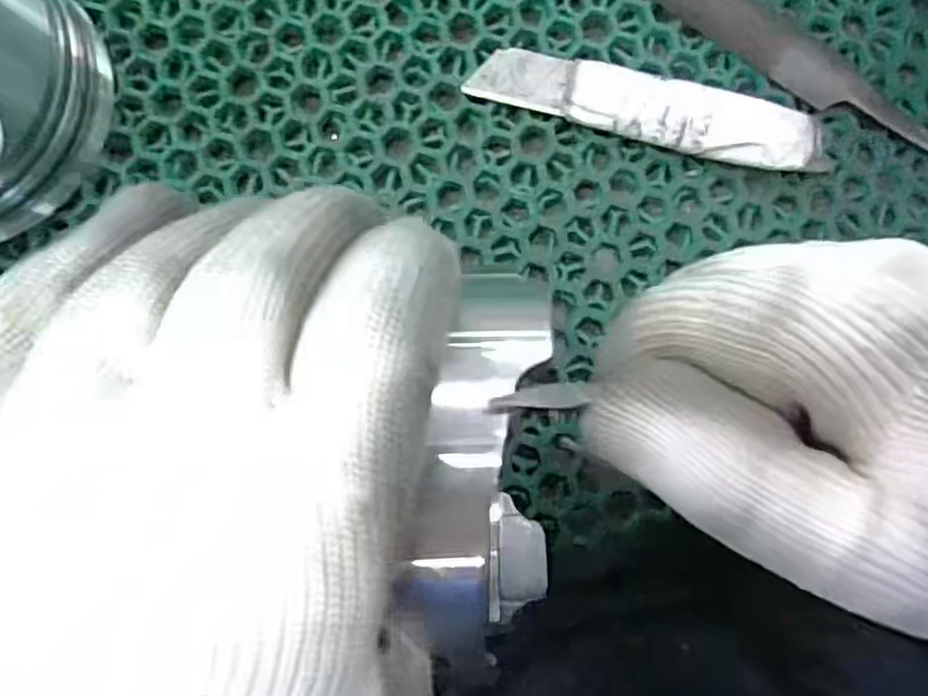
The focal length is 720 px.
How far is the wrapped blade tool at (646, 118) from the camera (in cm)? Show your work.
Edges: (475, 71), (828, 158)
True span across the line of sight ≈ 11.4 cm
Span in pixels = √((828 − 475)² + (158 − 71)²) = 364 px
Distance from the camera = focal length × true span / span in pixels = 720 × 11.4 / 364 = 22.5 cm
